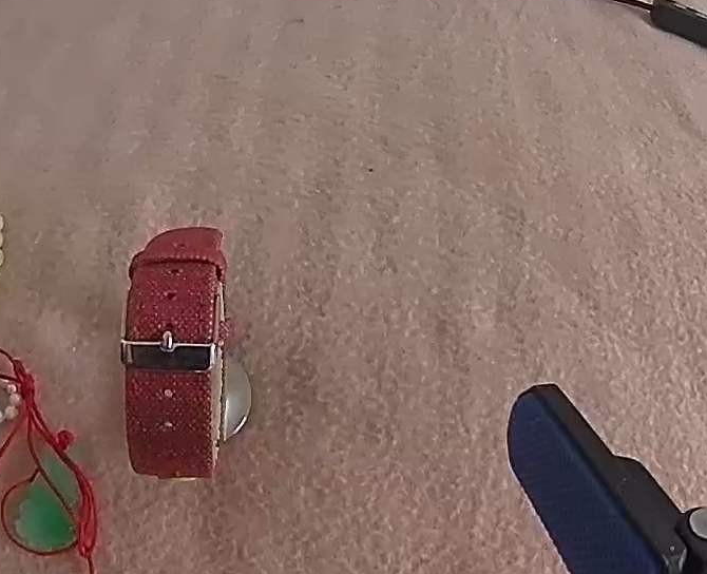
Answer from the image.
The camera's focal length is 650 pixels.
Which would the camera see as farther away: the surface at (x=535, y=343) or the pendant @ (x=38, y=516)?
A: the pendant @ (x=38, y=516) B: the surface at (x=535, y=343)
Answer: B
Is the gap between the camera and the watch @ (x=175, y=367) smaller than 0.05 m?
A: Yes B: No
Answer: B
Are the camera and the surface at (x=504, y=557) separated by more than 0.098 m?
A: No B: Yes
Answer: B
